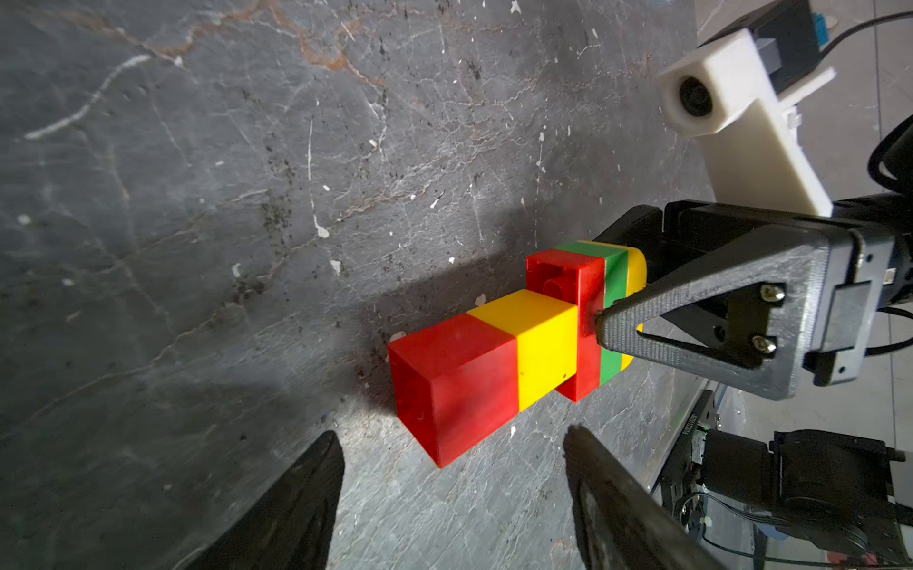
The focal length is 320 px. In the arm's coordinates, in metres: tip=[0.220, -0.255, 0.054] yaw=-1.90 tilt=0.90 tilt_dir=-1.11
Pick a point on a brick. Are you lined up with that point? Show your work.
Brick: at (454, 361)
Spot straight below the gripper: (425, 438)
Gap right in the image ≈ 0.007 m
Gap up in the image ≈ 0.023 m
Image right, in the arm's axes = (cos(yaw), sin(yaw)) = (cos(-1.90), sin(-1.90)) = (-0.323, -0.946)
Image up, in the arm's axes = (-sin(yaw), cos(yaw)) = (0.946, -0.323)
Move = gap right × image right + gap up × image up = 0.007 × (-0.323, -0.946) + 0.023 × (0.946, -0.323) = (0.019, -0.014) m
Goal = tip + move = (0.220, -0.255) + (0.019, -0.014) = (0.239, -0.269) m
Distance to move = √(0.019² + (-0.014)²) = 0.024 m
Lined up (within 0.02 m)? 0.024 ≥ 0.02, so no
